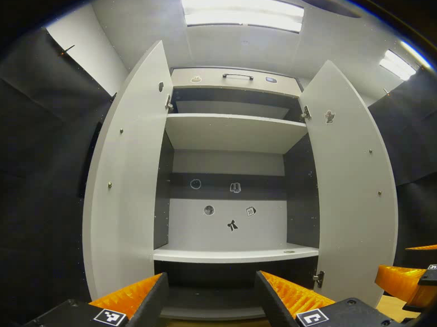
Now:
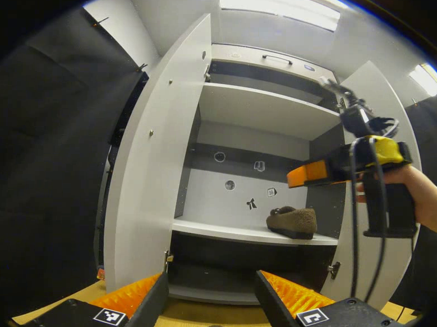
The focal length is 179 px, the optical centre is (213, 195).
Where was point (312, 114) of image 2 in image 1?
[278, 129]
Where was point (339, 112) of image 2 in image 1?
[304, 122]
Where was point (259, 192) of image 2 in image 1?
[238, 213]
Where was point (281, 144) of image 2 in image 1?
[254, 162]
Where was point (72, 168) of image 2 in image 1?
[59, 205]
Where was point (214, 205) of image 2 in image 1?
[196, 230]
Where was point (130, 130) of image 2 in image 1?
[89, 187]
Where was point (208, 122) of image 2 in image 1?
[181, 151]
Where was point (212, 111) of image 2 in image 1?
[182, 140]
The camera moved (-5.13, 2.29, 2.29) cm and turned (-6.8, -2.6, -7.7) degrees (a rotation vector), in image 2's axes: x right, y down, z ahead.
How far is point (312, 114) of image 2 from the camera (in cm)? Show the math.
Match in image 1: (278, 129)
Lens distortion: too large to triangulate
Depth by eye ≈ 45.2 cm
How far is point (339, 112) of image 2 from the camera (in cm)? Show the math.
Match in image 1: (304, 122)
Lens distortion: too large to triangulate
Depth by eye ≈ 41.3 cm
